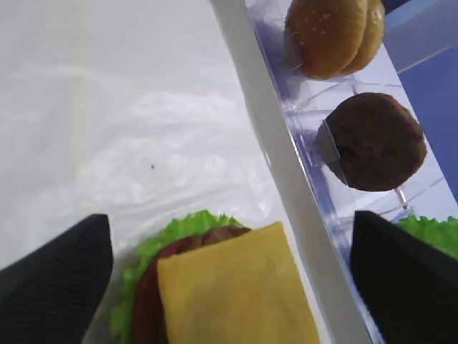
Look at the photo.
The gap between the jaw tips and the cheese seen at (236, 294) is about 6.5 cm.
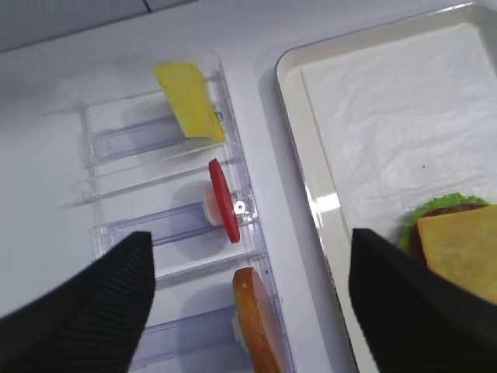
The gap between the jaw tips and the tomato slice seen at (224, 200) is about 23.7 cm.
